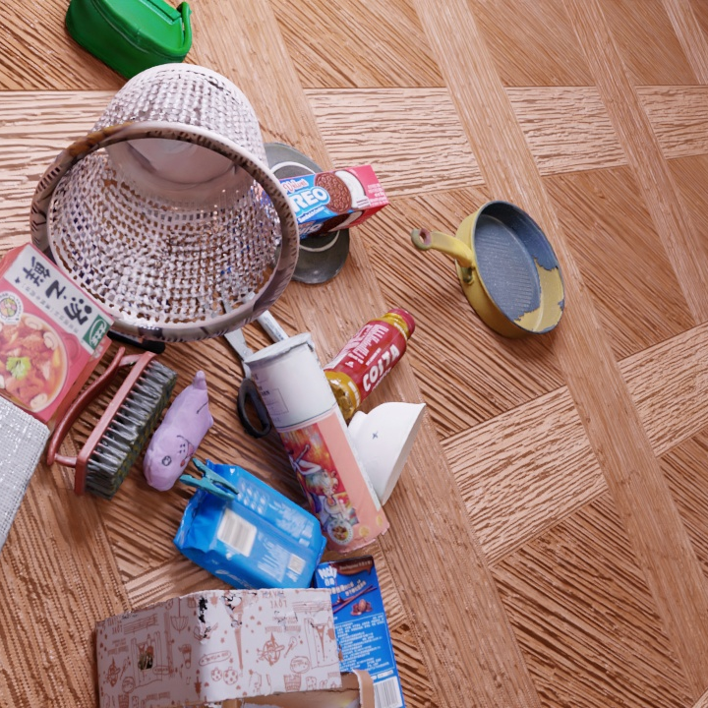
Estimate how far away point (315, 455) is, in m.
0.871
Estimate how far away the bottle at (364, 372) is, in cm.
101.1
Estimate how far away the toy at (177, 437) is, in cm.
83.1
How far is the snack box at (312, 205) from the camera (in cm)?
99.3
